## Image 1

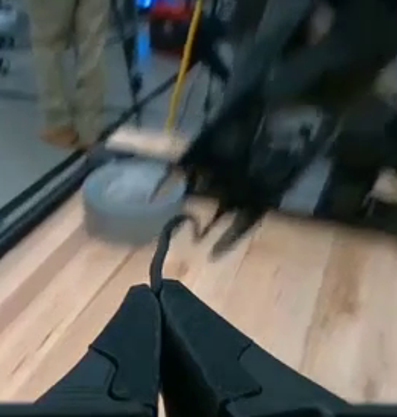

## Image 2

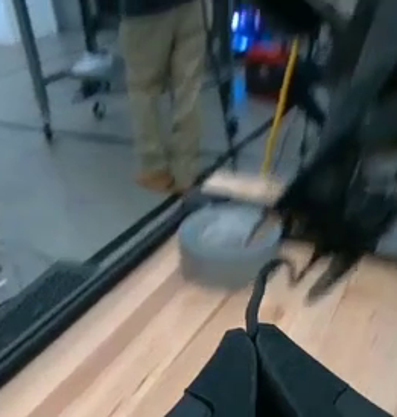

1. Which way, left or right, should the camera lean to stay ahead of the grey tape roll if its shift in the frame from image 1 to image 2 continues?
right
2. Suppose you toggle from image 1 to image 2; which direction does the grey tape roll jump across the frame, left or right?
right
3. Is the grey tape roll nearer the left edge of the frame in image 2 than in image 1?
no
